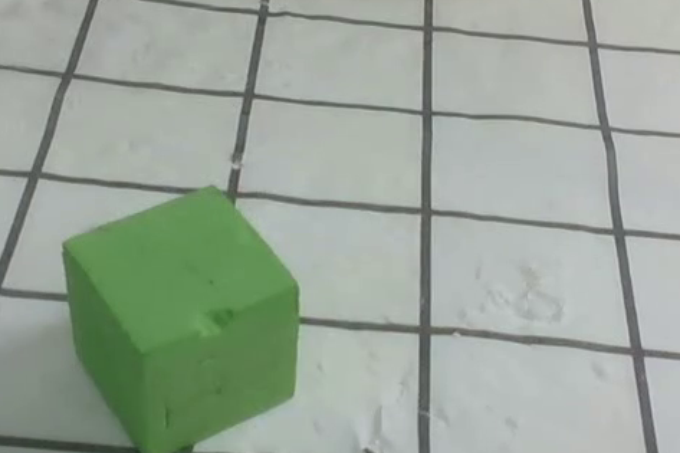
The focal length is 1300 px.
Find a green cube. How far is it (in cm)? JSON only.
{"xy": [183, 317], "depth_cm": 24.2}
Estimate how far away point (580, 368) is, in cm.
28.9
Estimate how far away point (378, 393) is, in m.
0.280
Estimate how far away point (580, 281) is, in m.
0.310
